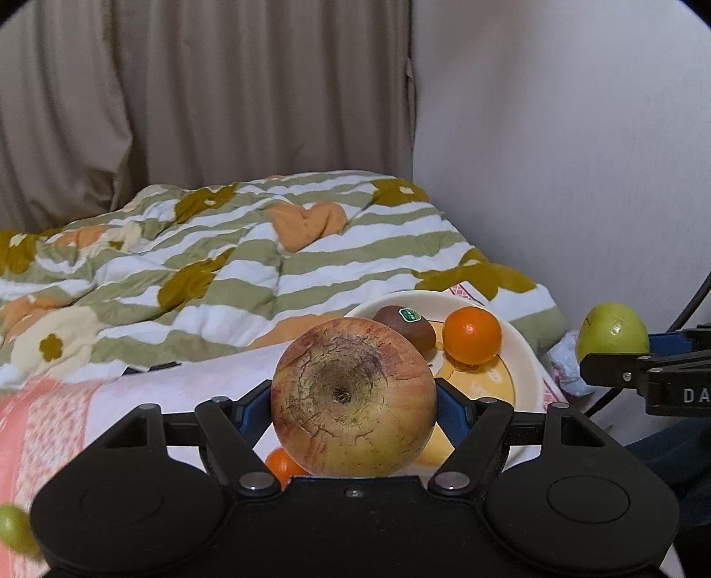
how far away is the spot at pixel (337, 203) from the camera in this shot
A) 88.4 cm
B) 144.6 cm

A

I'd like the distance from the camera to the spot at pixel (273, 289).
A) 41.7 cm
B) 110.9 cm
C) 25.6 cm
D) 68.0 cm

D

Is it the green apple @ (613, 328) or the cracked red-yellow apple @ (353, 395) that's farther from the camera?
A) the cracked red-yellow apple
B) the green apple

B

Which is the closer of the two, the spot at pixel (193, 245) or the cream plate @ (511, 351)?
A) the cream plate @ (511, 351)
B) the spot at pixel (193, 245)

A

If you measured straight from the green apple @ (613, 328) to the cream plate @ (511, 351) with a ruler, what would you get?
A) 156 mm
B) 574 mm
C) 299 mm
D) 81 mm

A

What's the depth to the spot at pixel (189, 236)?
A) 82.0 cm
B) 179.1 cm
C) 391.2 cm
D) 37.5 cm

A

